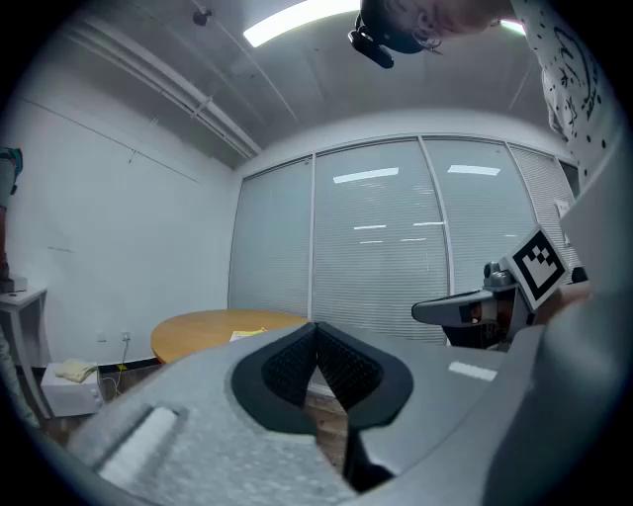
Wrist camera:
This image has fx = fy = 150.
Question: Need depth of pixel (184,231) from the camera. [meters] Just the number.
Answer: 1.331

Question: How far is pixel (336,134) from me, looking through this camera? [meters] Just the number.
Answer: 1.470

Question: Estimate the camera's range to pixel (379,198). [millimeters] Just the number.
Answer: 1197

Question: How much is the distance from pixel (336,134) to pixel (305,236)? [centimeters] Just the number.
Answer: 126.4

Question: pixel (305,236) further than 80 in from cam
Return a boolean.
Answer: false

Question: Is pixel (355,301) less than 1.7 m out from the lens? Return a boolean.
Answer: true

